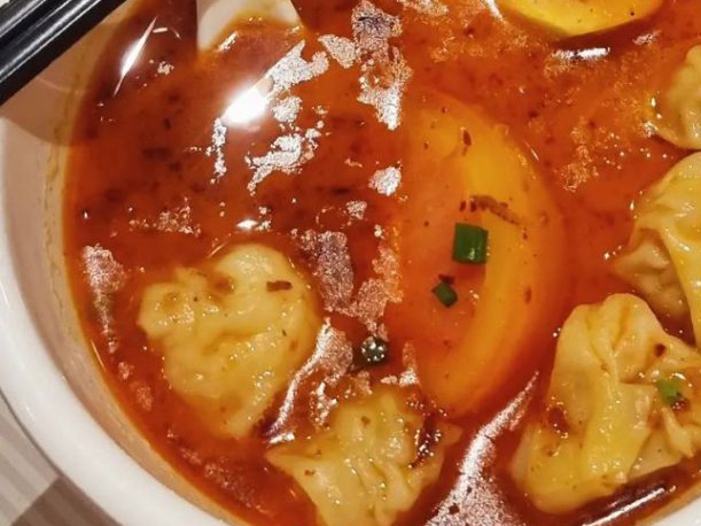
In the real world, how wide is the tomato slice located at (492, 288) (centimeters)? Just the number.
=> 3.7
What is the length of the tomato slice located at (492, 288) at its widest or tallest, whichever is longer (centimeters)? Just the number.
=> 6.9
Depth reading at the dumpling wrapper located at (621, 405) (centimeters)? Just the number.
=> 38.1
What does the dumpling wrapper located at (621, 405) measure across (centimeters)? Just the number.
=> 4.7
